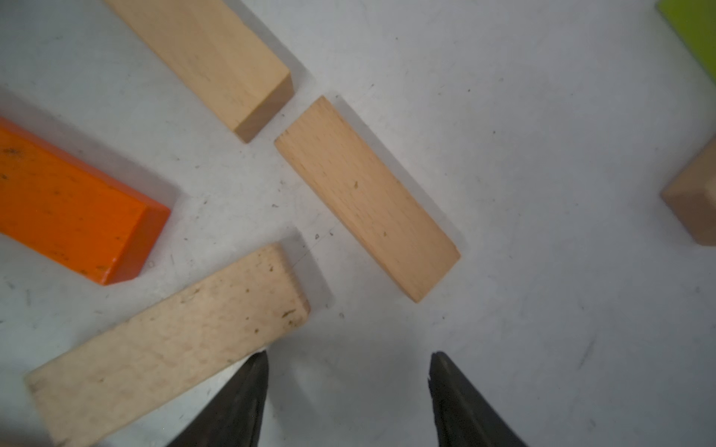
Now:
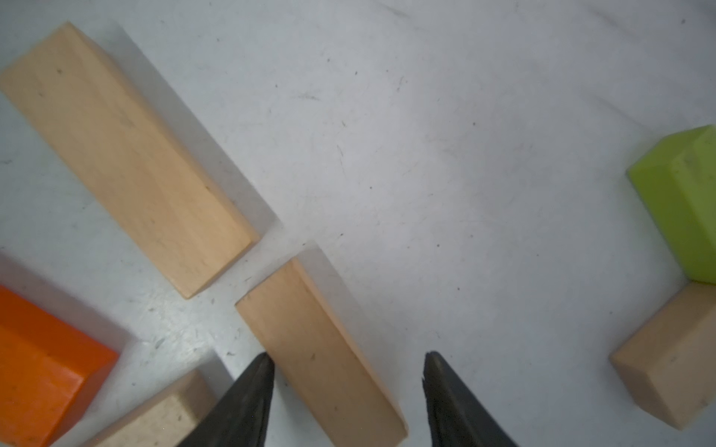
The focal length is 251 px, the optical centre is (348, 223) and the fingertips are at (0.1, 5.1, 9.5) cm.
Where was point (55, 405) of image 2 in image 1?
[120, 233]
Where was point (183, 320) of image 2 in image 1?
[228, 174]
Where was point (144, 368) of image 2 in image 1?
[194, 223]
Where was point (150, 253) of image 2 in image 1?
[195, 88]
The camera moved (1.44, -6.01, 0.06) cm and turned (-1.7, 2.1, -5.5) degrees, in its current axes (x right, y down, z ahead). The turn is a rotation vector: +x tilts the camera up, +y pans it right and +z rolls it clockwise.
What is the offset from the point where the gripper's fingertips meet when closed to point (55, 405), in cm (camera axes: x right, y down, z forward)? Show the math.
Same point in image 1: (120, 233)
Lens distortion: small
Without the rotation = (120, 233) rotated by (1.7, -2.1, 5.5) degrees = (103, 203)
Parallax in y = 203 - 405 = -202 px
Pixels from centre = 203 - 223 = -20 px
Depth = (focal length × move down - pixels from centre × move ahead) / parallax = (251 × (-6.01) - (-20) × 0.06) / (-202) = (-1508.51 - (-1.2)) / (-202) = -1507.31 / (-202) = 7.5 cm
Right of the camera ≈ -8.8 cm
Down from the camera ≈ 5.1 cm
Offset = (right, down, depth) - fingertips = (-8.8, 5.1, 7.5) - (0.1, 5.1, 9.5) = (-8.9, 0.0, -2.0) cm
If I closed now, would that point be between the fingertips? no
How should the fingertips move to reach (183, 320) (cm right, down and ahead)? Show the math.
Same point in image 1: (228, 174)
Lens distortion: small
Without the rotation = (228, 174) rotated by (1.7, -2.1, 5.5) degrees = (221, 153)
Parallax in y = 153 - 320 = -167 px
Pixels from centre = 153 - 223 = -70 px
Depth = (focal length × move down - pixels from centre × move ahead) / parallax = (251 × (-6.01) - (-70) × 0.06) / (-167) = (-1508.51 - (-4.2)) / (-167) = -1504.31 / (-167) = 9.0 cm
Right of the camera ≈ -5.9 cm
Down from the camera ≈ 3.3 cm
Offset = (right, down, depth) - fingertips = (-5.9, 3.3, 9.0) - (0.1, 5.1, 9.5) = (-6.0, -1.8, -0.5) cm
If I closed now, would that point be between the fingertips? no
